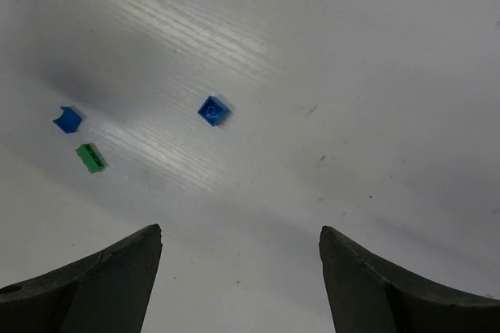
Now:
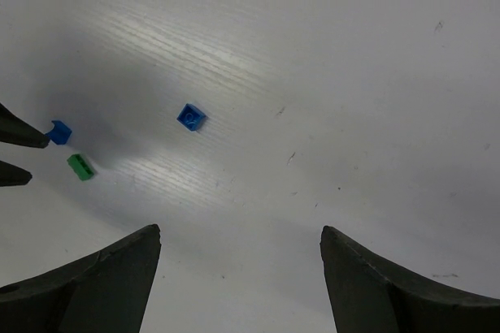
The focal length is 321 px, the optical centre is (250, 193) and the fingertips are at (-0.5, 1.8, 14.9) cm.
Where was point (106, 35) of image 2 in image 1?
[123, 14]
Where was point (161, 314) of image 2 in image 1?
[169, 315]
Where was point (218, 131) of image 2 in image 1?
[242, 127]
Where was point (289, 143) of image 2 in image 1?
[319, 144]
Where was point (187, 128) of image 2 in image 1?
[208, 122]
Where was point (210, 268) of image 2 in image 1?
[223, 271]
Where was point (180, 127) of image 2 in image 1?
[200, 120]
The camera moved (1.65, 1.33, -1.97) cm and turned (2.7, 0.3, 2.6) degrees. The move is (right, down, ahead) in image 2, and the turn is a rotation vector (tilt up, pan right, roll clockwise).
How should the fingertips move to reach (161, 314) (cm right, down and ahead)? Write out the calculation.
Match in image 1: (169, 315)
Lens distortion: small
Corrected for the turn = (169, 315) rotated by (-2.7, -0.3, -2.6) degrees = (172, 337)
Shift in y = 337 - 314 = 23 px
Pixels from centre = 337 - 193 = 144 px
Depth = (focal length · move down - pixels from centre · move ahead) / shift = (321 · 1.33 - 144 · (-1.97)) / 23 = (426.93 - (-283.68)) / 23 = 710.61 / 23 = 30.9 cm
Right of the camera ≈ -8.6 cm
Down from the camera ≈ 11.8 cm
Offset = (right, down, depth) - fingertips = (-8.6, 11.8, 30.9) - (-0.5, 1.8, 14.9) = (-8.1, 10.0, 16.0) cm
Between the fingers? no
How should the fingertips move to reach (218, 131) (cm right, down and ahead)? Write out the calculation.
Match in image 1: (242, 127)
Lens distortion: small
Corrected for the turn = (242, 127) rotated by (-2.7, -0.3, -2.6) degrees = (238, 143)
Shift in x = 238 - 218 = 20 px
Pixels from centre = 238 - 250 = -12 px
Depth = (focal length · move right - pixels from centre · move ahead) / shift = (321 · 1.65 - (-12) · (-1.97)) / 20 = (529.65 - 23.64) / 20 = 506.01 / 20 = 25.3 cm
Right of the camera = (x - centre x) · depth / focal length = (218 - 250) · 25.3 / 321 = -2.5 cm
Down from the camera = (y - centre y) · depth / focal length = (131 - 193) · 25.3 / 321 = -4.9 cm
Offset = (right, down, depth) - fingertips = (-2.5, -4.9, 25.3) - (-0.5, 1.8, 14.9) = (-2.0, -6.7, 10.4) cm
Between the fingers? no
